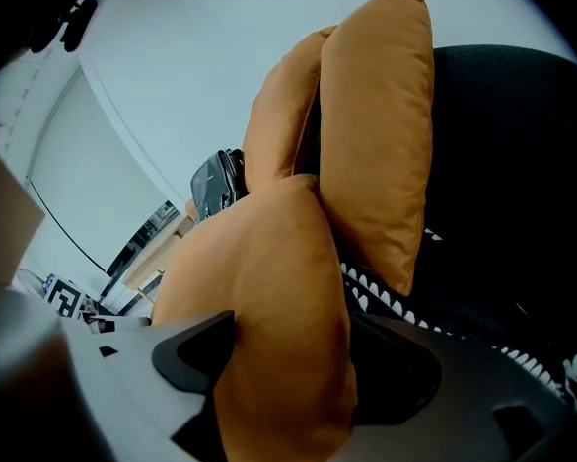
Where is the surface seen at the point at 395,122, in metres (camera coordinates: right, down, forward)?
(0.092, -0.095, 0.098)

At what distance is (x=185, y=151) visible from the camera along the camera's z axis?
96.9 cm

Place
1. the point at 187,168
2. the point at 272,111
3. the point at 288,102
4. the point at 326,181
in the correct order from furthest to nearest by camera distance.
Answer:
the point at 187,168
the point at 272,111
the point at 288,102
the point at 326,181

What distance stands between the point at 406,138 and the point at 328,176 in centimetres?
10.2

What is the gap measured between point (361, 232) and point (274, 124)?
281 mm

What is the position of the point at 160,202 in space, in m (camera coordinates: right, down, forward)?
(-1.254, -0.293, 1.187)

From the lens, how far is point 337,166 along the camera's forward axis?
16.8cm

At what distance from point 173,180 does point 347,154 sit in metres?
1.417

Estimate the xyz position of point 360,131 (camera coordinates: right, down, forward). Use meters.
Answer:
(0.071, -0.100, 0.126)

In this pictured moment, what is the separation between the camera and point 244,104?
901 mm

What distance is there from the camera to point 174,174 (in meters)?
1.027

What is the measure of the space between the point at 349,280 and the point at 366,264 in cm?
3.4

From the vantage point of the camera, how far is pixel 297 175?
0.808 feet

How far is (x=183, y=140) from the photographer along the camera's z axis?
0.922m

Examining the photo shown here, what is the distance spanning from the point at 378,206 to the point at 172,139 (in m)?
1.425

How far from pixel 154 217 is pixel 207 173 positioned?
1585 millimetres

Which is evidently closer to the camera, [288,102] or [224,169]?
[288,102]

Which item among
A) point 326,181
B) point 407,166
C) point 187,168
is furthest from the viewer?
point 187,168

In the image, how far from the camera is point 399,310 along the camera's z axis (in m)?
0.135

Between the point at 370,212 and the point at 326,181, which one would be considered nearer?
the point at 370,212

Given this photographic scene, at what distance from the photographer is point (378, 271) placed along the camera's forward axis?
167 millimetres

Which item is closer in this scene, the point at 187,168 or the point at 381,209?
the point at 381,209

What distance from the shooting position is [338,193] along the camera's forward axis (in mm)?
177
